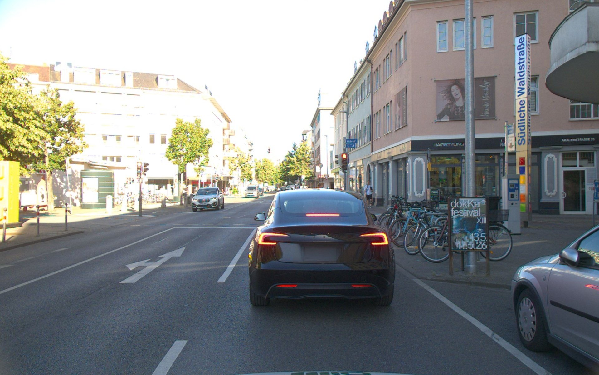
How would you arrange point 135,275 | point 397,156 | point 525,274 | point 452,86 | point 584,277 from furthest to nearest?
1. point 397,156
2. point 452,86
3. point 135,275
4. point 525,274
5. point 584,277

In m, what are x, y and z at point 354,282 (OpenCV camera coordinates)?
(0.56, 1.05, 5.64)

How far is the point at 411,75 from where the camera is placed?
27453mm

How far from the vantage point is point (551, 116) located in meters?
25.2

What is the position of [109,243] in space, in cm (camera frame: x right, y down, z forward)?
(-556, 161, 1433)

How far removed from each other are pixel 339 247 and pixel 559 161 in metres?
23.1

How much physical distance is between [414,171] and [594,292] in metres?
23.8

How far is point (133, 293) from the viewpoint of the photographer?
7.20m

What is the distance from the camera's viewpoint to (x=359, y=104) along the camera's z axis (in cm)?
4665

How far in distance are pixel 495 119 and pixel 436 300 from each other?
21547 millimetres

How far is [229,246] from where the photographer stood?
1272 centimetres

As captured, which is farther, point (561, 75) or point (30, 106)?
point (30, 106)

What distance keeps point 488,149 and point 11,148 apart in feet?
73.0

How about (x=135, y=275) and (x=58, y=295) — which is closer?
(x=58, y=295)

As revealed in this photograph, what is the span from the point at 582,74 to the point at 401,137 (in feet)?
63.4

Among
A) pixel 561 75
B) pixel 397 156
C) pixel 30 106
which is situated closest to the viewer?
pixel 561 75

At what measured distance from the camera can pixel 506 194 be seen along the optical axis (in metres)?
14.8

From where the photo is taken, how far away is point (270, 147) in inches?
2548

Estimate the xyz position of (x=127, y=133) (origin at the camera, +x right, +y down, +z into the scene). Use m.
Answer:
(-28.04, -7.61, 79.84)

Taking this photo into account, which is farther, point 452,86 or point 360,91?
point 360,91

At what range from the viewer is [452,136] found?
2666 cm

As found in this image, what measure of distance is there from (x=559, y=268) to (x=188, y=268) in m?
6.71

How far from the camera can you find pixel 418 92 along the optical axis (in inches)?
1076
